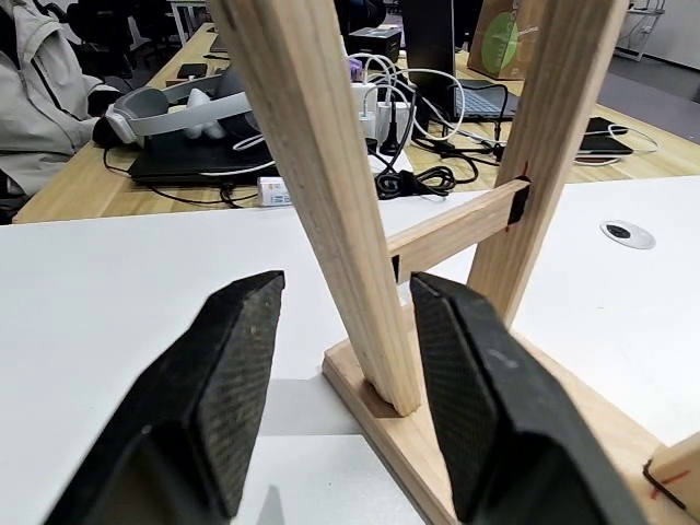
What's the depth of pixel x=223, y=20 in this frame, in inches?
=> 3.0 inches
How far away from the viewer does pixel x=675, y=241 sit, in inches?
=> 16.1 inches
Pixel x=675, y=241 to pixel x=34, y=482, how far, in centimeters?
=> 65.5 centimeters
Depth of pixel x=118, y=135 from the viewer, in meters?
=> 0.522 meters
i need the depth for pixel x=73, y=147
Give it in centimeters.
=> 71.6 centimeters
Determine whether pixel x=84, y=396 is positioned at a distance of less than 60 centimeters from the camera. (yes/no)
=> yes
